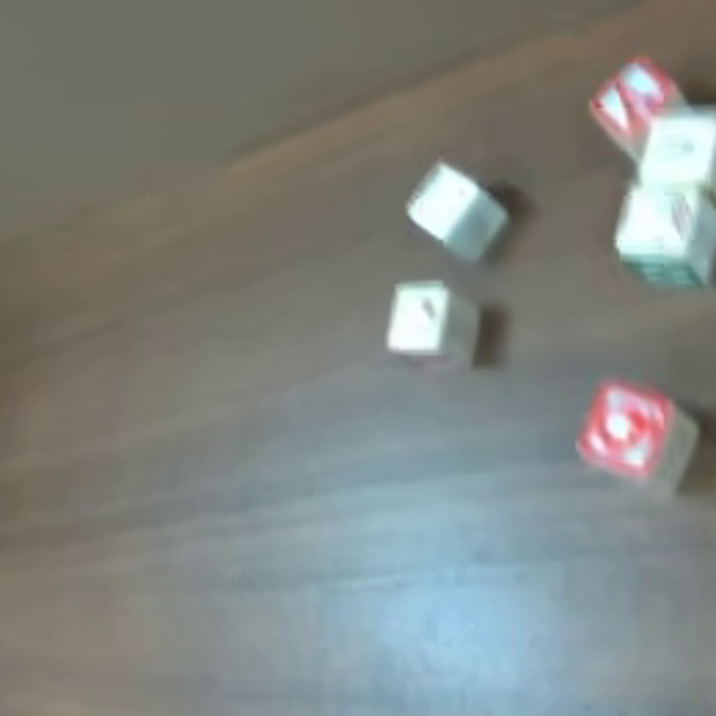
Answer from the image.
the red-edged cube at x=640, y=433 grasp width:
0.042 m
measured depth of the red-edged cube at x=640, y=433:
0.328 m
